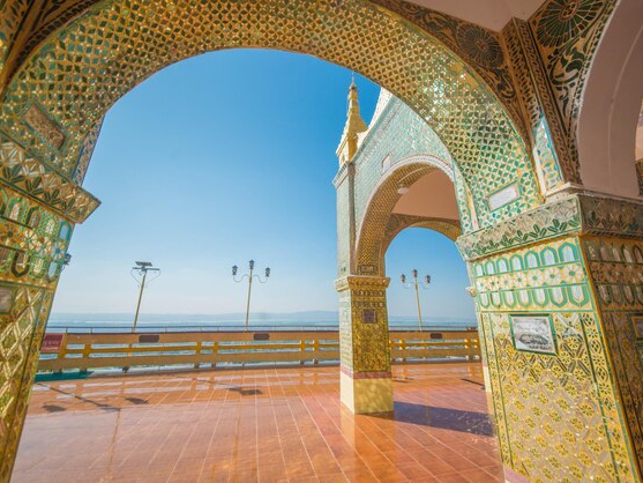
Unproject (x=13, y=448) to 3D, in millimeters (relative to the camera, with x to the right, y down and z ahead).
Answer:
(-1388, 933, 1268)

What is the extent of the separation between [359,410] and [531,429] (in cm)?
384

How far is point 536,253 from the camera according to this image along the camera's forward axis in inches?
71.3

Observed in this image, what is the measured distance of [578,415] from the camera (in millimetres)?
1515

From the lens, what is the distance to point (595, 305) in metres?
1.49

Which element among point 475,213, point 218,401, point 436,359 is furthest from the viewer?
point 436,359

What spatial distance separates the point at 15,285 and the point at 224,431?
3767mm

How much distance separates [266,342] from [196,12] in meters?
8.91

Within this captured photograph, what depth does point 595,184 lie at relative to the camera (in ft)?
5.66

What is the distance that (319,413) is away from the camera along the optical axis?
4940 mm

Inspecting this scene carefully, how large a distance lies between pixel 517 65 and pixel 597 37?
0.41 meters

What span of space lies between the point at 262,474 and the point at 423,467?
1768 mm

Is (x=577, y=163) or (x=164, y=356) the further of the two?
(x=164, y=356)

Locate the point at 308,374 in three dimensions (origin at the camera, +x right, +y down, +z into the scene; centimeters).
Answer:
(-36, 371, 796)

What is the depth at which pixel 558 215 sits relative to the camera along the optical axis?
5.39 ft

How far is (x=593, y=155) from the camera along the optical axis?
69.8 inches

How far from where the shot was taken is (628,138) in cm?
184

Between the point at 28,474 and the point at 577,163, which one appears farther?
the point at 28,474

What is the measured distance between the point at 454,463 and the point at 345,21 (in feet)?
14.6

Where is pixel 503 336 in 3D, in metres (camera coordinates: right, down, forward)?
(1.25, 0.65, 1.98)

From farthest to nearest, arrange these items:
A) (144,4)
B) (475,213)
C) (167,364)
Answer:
(167,364), (475,213), (144,4)

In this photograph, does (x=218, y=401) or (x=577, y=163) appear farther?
(x=218, y=401)

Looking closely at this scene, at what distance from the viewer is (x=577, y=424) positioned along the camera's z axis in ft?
4.98
